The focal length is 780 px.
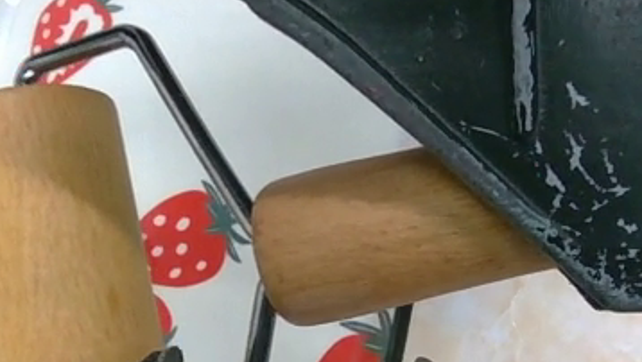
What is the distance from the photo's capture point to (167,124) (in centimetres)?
38.3

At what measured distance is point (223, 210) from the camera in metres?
0.361

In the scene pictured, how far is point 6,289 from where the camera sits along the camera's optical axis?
5.77 inches

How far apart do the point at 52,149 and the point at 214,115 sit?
22.7 centimetres

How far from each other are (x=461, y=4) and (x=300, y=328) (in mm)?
241

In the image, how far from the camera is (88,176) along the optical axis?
0.513 ft

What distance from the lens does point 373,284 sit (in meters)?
0.127

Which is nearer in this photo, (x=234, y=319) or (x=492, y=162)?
(x=492, y=162)

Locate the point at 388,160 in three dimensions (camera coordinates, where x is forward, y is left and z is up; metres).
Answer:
(0.130, -0.011, 0.003)

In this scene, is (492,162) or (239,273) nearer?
(492,162)

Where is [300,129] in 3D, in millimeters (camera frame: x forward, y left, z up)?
(364, 10, 23)

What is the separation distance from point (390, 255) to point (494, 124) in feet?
0.086

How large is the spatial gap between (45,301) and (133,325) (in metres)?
0.019

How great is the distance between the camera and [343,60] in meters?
0.113

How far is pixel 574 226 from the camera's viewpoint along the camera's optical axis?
0.117 metres

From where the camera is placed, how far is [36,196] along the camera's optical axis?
0.490 feet

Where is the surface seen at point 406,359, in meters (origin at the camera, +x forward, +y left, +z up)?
(0.321, -0.035, -0.075)

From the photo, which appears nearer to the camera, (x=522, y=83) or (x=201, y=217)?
(x=522, y=83)

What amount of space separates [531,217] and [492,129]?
0.015 meters

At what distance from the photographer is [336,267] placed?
0.126 m

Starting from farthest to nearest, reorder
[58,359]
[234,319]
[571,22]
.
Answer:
[234,319]
[58,359]
[571,22]

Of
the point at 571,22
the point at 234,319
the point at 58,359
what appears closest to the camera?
the point at 571,22

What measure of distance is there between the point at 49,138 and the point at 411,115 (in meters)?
0.077
